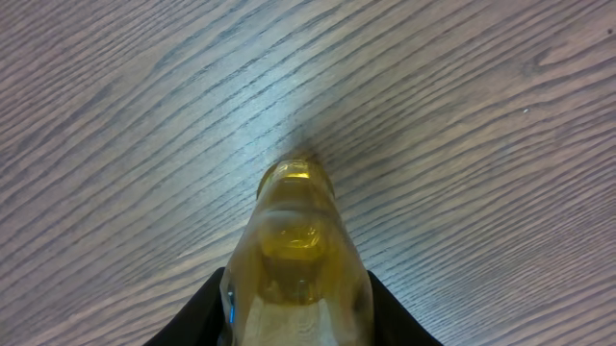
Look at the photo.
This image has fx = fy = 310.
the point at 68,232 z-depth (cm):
21.3
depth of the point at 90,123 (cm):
20.1
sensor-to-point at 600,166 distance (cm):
20.9
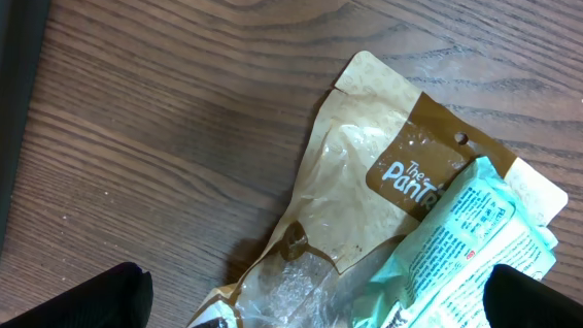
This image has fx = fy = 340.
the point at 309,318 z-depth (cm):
19.2
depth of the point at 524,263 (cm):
17.2
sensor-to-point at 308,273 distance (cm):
18.4
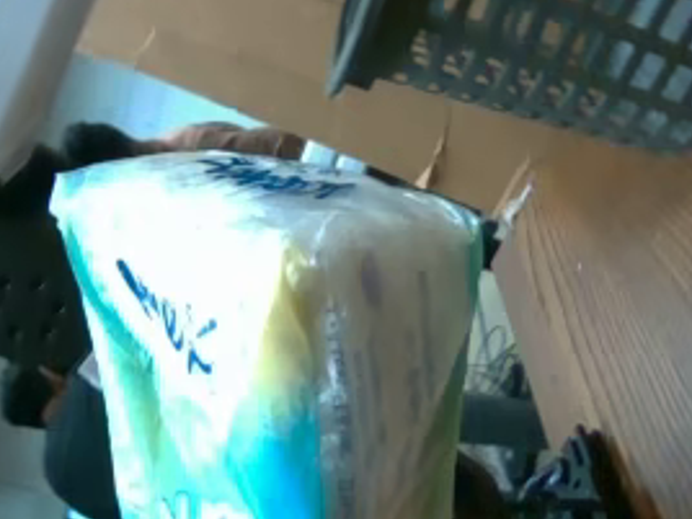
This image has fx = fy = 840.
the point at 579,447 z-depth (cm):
60.0
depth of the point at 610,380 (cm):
63.5
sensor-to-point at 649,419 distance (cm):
56.3
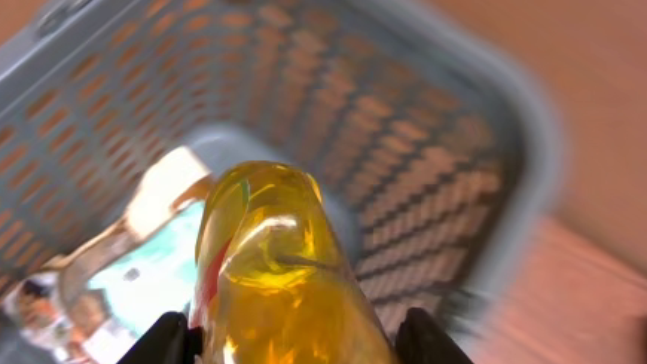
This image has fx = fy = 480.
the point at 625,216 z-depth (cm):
57.8
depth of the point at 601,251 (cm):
63.1
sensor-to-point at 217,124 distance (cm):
53.5
